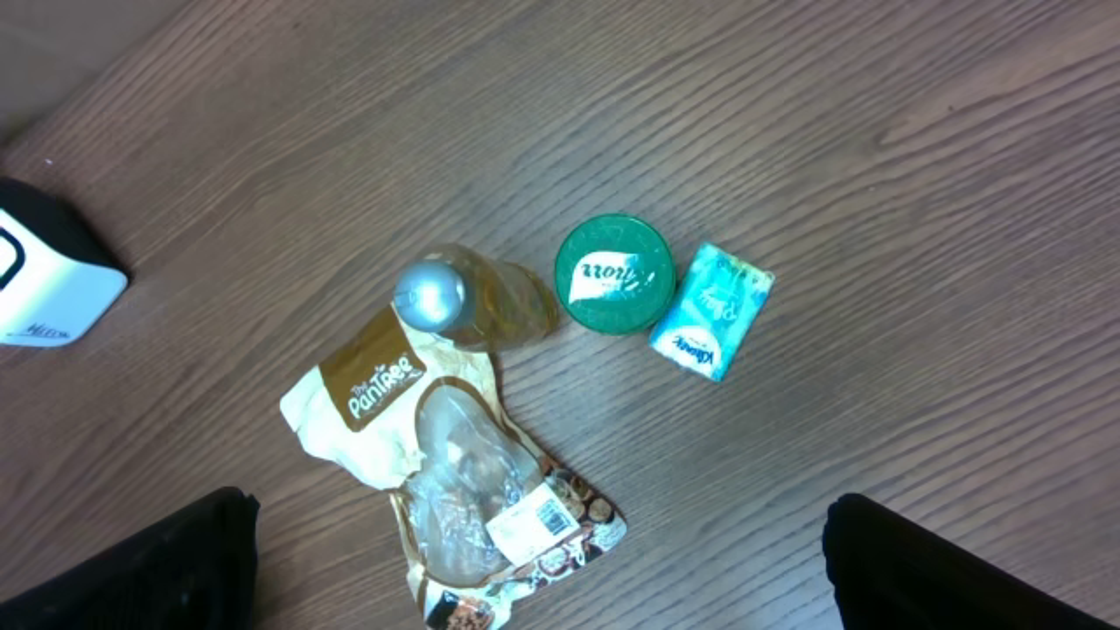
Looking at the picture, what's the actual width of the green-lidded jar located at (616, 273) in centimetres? 6.3
